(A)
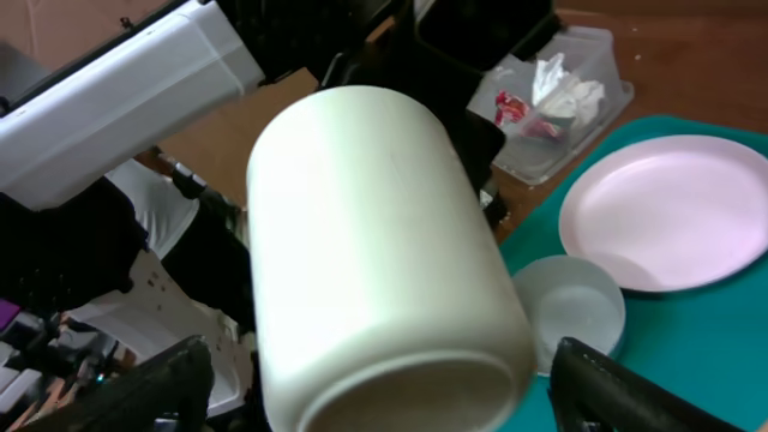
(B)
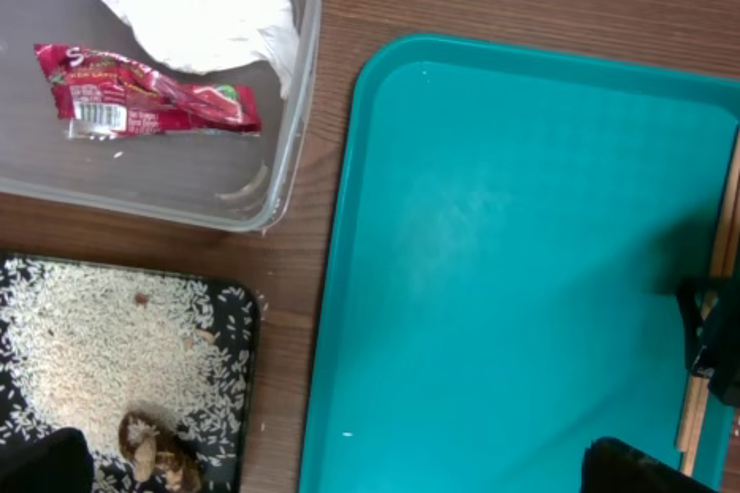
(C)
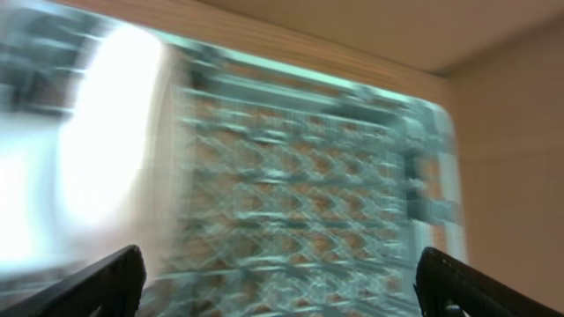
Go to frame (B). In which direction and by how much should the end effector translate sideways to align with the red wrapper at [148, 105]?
left 12 cm
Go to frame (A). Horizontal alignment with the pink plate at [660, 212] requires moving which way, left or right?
right
